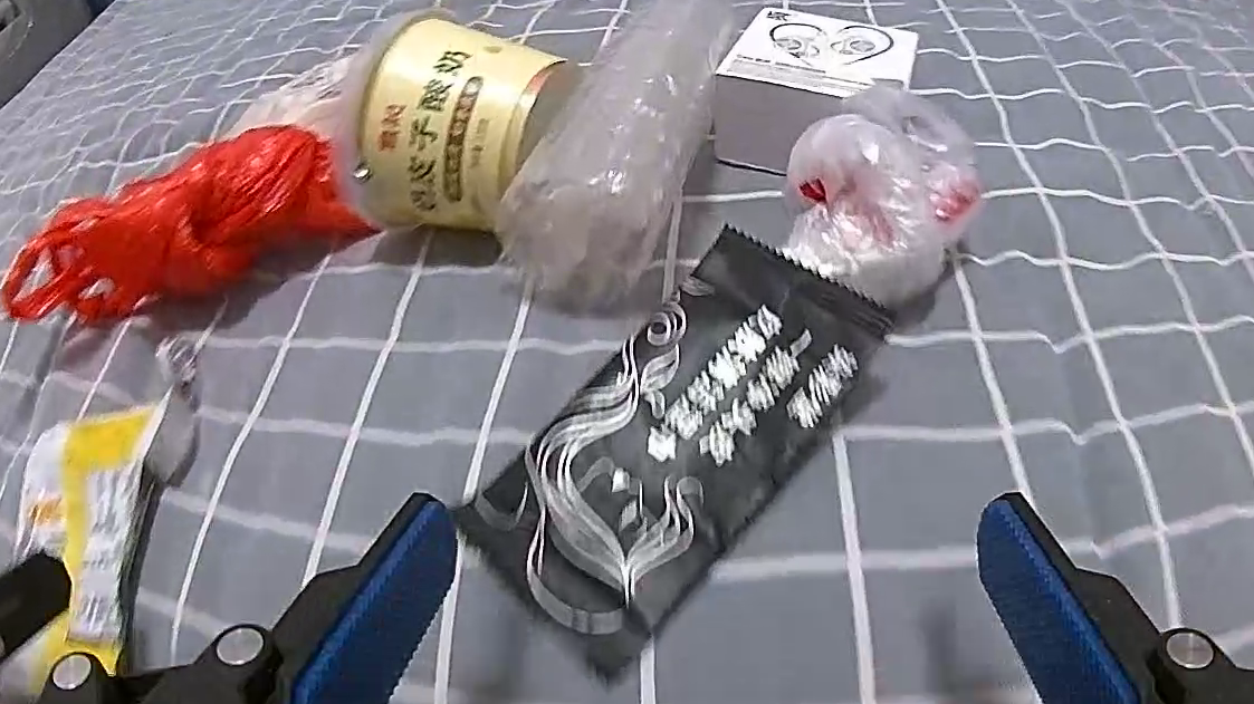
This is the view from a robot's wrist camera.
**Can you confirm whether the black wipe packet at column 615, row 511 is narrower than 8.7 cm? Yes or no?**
yes

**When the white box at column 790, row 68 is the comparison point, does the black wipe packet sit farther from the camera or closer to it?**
closer

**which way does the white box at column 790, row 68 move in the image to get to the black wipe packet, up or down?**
down

